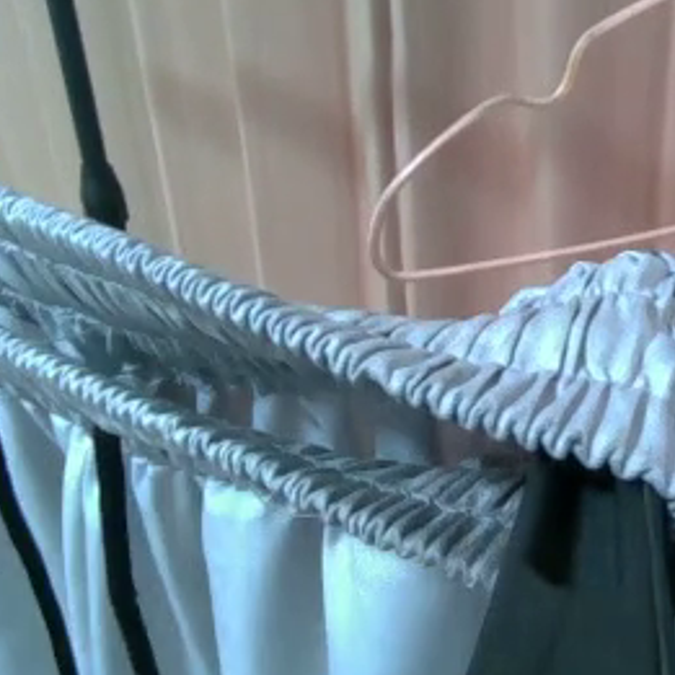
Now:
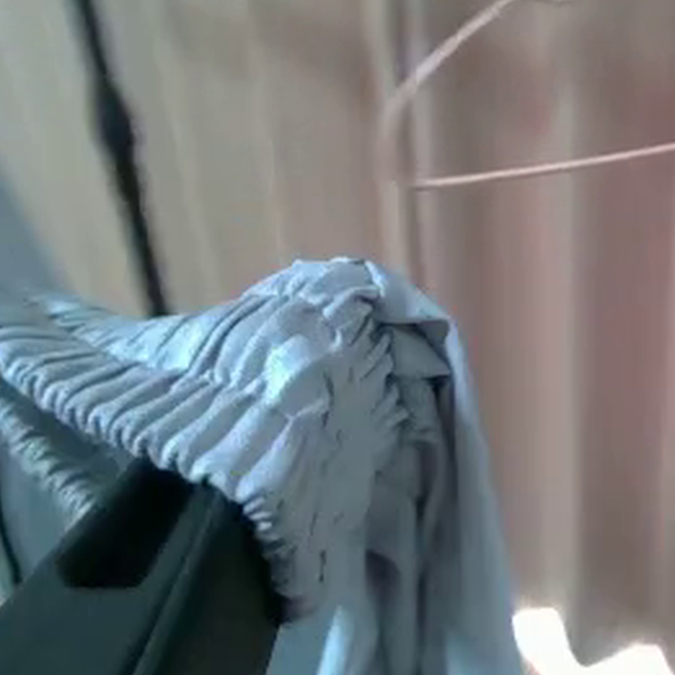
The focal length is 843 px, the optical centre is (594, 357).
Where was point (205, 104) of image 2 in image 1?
[195, 177]
